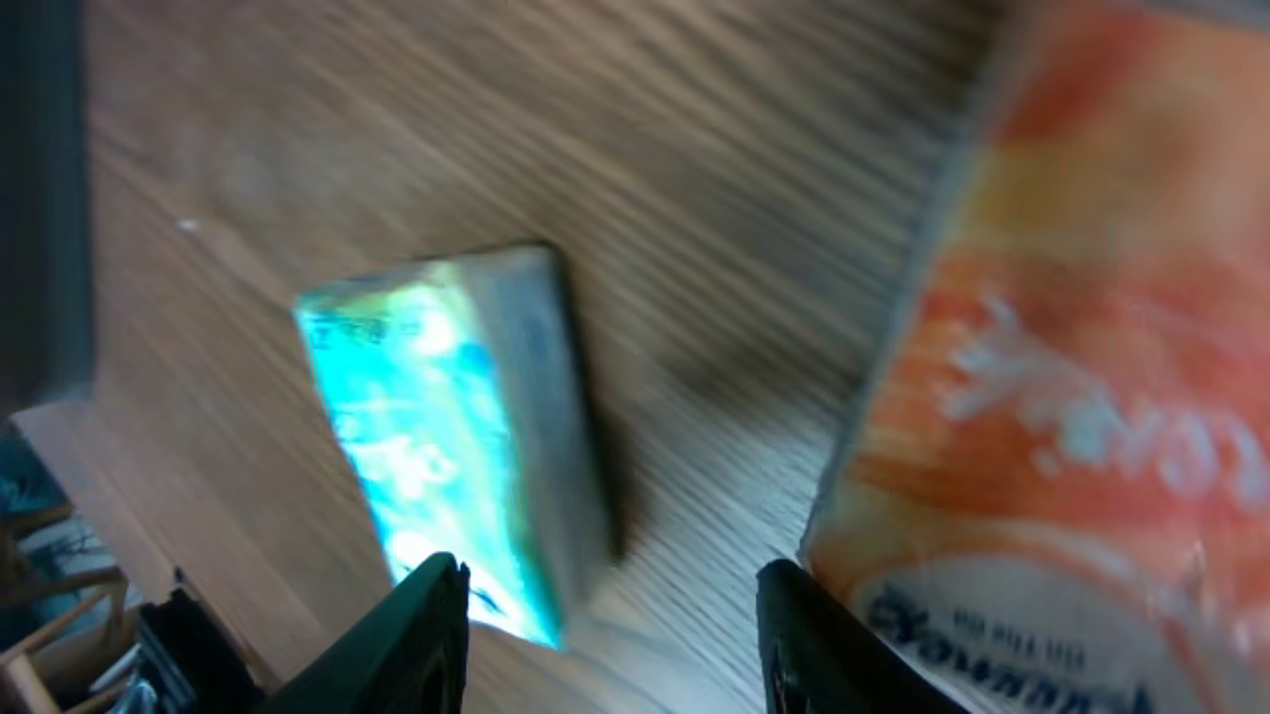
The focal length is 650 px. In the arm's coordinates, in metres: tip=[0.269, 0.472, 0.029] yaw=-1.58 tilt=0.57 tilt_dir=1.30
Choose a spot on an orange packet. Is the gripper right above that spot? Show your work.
Orange packet: pixel (1038, 538)
Spot straight below the gripper: (724, 493)
Error right in the picture ≈ 0.049 m
Error up in the picture ≈ 0.018 m, after correcting for the viewing angle (in raw pixels, the point is below the landing spot)
Picture right, in the arm's axes = (cos(yaw), sin(yaw)) = (cos(-1.58), sin(-1.58)) = (-0.009, -1.000)
Picture up, in the arm's axes = (-sin(yaw), cos(yaw)) = (1.000, -0.009)
Move = error right × picture right + error up × picture up = 0.049 × (-0.009, -1.000) + 0.018 × (1.000, -0.009) = (0.018, -0.049) m
New position = tip + move = (0.269, 0.472) + (0.018, -0.049) = (0.287, 0.423) m
Length of the move = √(0.018² + (-0.049)²) = 0.052 m
Lined up (within 0.02 m)? 0.052 ≥ 0.02, so no
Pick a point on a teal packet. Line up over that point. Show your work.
Teal packet: pixel (439, 340)
Spot straight below the gripper: (724, 493)
Error right in the picture ≈ -0.041 m
Error up in the picture ≈ 0.031 m
Picture right, in the arm's axes = (cos(yaw), sin(yaw)) = (cos(-1.58), sin(-1.58)) = (-0.009, -1.000)
Picture up, in the arm's axes = (-sin(yaw), cos(yaw)) = (1.000, -0.009)
Move = error right × picture right + error up × picture up = -0.041 × (-0.009, -1.000) + 0.031 × (1.000, -0.009) = (0.031, 0.041) m
New position = tip + move = (0.269, 0.472) + (0.031, 0.041) = (0.300, 0.513) m
Length of the move = √(0.031² + 0.041²) = 0.051 m
Already lined up (within 0.02 m)? 0.051 ≥ 0.02, so no
